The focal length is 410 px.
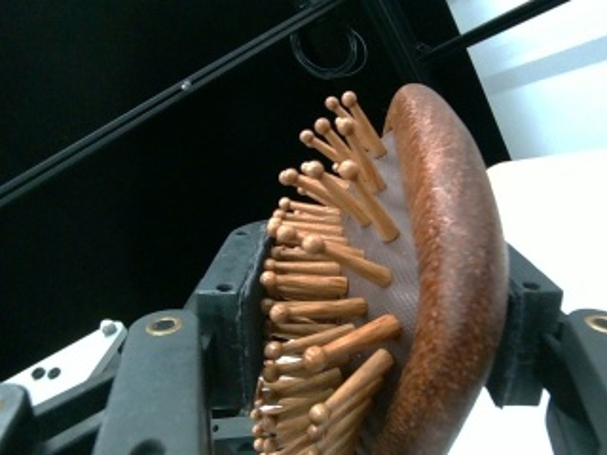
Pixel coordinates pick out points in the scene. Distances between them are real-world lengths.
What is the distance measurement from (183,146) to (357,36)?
72.4cm

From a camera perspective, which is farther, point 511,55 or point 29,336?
point 511,55

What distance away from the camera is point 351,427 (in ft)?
0.254

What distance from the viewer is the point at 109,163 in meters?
1.134

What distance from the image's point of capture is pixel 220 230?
1.292 m

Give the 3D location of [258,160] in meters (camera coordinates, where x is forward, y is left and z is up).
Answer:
(1.326, 0.140, 0.215)

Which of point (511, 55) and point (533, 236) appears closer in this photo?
point (533, 236)

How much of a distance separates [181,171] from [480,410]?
110.4 centimetres

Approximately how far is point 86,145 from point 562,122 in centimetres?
152.1

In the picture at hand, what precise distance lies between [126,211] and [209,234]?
0.242 meters

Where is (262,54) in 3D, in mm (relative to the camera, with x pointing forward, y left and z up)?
(1267, 123, 532)

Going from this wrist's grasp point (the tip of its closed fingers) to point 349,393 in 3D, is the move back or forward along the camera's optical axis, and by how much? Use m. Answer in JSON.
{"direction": "back", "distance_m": 0.038}

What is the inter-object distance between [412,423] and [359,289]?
29mm

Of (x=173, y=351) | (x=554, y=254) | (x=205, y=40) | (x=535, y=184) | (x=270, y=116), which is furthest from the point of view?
(x=270, y=116)

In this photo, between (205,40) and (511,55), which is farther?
(511,55)

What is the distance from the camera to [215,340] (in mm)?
78

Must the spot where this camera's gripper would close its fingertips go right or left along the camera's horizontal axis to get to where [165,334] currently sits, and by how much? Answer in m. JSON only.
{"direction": "left", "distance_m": 0.038}

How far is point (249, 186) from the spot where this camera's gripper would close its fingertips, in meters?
1.230

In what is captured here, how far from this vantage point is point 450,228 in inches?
2.53

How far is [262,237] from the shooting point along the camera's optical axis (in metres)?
0.103

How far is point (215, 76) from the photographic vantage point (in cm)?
119.3

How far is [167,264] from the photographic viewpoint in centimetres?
123.4

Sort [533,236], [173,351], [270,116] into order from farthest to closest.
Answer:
[270,116] > [533,236] > [173,351]

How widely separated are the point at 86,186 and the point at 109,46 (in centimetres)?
37.9

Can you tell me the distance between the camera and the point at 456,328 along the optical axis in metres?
0.060

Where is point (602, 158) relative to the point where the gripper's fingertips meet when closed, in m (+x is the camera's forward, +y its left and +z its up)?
(0.314, -0.308, 0.083)

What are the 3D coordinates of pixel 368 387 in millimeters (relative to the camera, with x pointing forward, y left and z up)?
(75, -12, -29)
